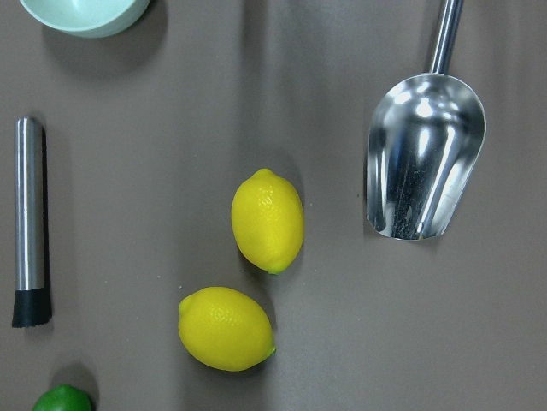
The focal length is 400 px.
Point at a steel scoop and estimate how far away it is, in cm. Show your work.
Position in the image: (428, 126)
Edge pixels: (381, 100), (482, 142)
Size in pixels = √((482 - 381)² + (142 - 100)²) = 109 px
Real size ≈ 9.2 cm
Distance = focal length · real size / size in pixels = 400 · 9.2 / 109 = 33.8 cm
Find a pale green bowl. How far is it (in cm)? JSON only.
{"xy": [77, 17], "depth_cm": 39.8}
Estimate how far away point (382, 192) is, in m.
0.364
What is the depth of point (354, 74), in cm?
38.7
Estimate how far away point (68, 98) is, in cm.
41.0
